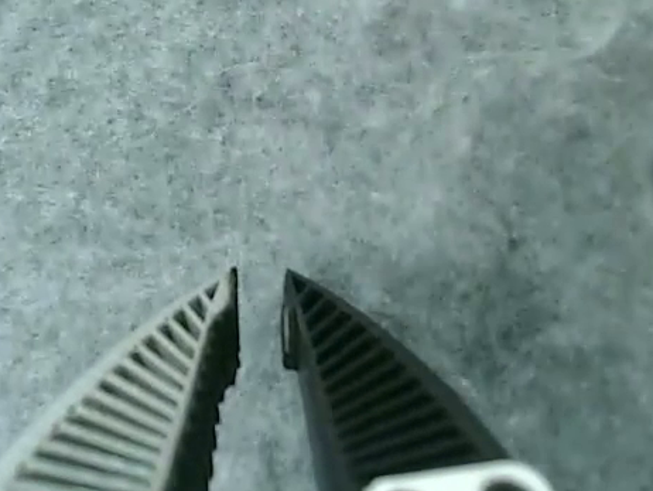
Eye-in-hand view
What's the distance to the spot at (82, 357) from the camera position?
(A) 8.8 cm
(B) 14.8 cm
(B) 14.8 cm
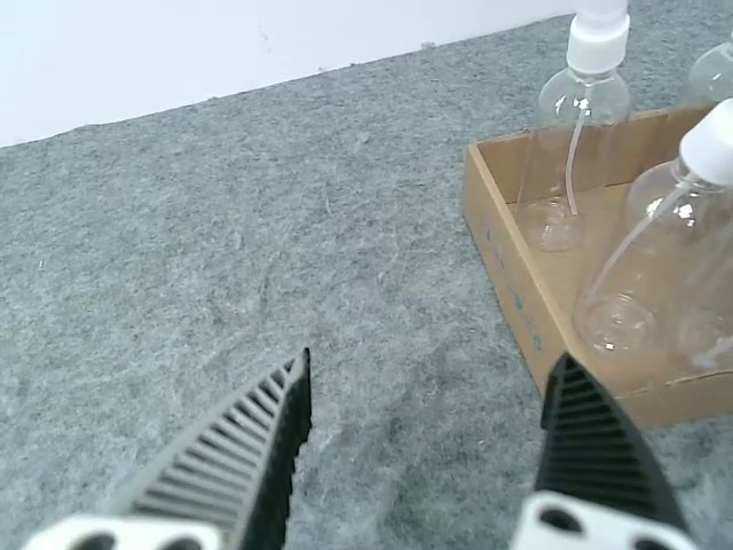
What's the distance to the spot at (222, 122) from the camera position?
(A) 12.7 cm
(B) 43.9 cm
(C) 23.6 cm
(B) 43.9 cm
